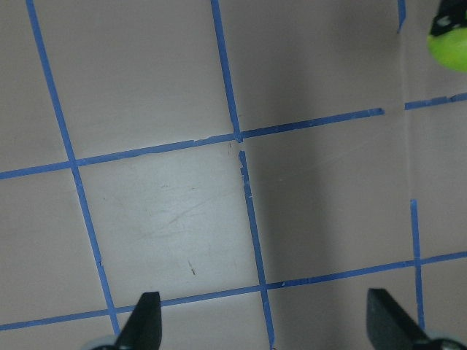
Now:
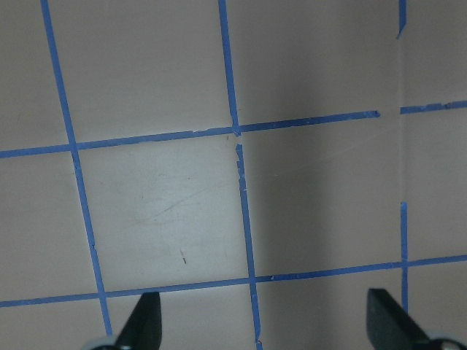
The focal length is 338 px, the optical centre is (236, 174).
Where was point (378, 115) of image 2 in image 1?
[382, 112]
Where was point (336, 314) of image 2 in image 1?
[351, 317]
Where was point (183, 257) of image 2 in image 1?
[192, 268]
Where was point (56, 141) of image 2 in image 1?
[55, 159]
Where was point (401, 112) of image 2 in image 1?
[406, 108]
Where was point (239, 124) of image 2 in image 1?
[241, 130]
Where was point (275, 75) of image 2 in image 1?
[274, 78]
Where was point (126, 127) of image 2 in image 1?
[126, 141]
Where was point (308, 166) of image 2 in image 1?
[313, 169]
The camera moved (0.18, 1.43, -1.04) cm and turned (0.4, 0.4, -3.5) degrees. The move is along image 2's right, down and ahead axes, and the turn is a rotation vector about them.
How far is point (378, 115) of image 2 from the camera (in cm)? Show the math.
In image 1: (382, 112)
Lens distortion: small
With the camera's turn undone = (382, 112) rotated by (-0.4, -0.4, 3.5) degrees = (382, 124)
Shift in y = 124 - 115 = 9 px, too small to triangulate
Depth ≈ 48.6 cm
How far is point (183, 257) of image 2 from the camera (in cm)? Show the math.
In image 1: (192, 268)
Lens distortion: small
With the camera's turn undone = (192, 268) rotated by (-0.4, -0.4, 3.5) degrees = (184, 268)
Shift in y = 268 - 257 = 11 px
Pixels from centre = 268 - 174 = 94 px
Depth = (focal length × move down - pixels from centre × move ahead) / shift = (338 × 1.43 - 94 × (-1.04)) / 11 = (483.34 - (-97.76)) / 11 = 581.1 / 11 = 52.8 cm
